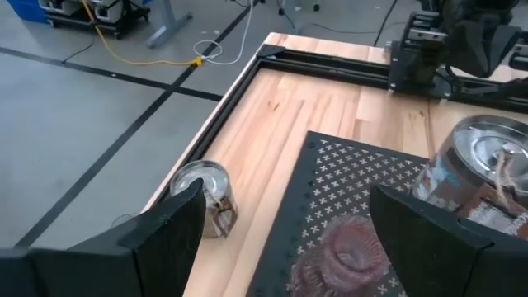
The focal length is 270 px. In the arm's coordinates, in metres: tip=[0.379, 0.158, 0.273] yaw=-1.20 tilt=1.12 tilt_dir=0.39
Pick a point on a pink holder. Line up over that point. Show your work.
Pink holder: at (346, 251)
Going straight down, the gripper lands: below the image
Gap right in the image ≈ 0.033 m
Gap up in the image ≈ 0.001 m
Image right, in the arm's axes = (cos(yaw), sin(yaw)) = (cos(-1.20), sin(-1.20)) = (0.362, -0.932)
Image up, in the arm's axes = (-sin(yaw), cos(yaw)) = (0.932, 0.362)
Move = gap right * image right + gap up * image up = 0.033 * (0.362, -0.932) + 0.001 * (0.932, 0.362) = (0.013, -0.030) m
Goal = tip + move = (0.379, 0.158) + (0.013, -0.030) = (0.392, 0.128) m
Distance to move = sqrt(0.013^2 + (-0.030)^2) = 0.033 m
Lined up already (within 0.02 m)? 0.033 >= 0.02, so no
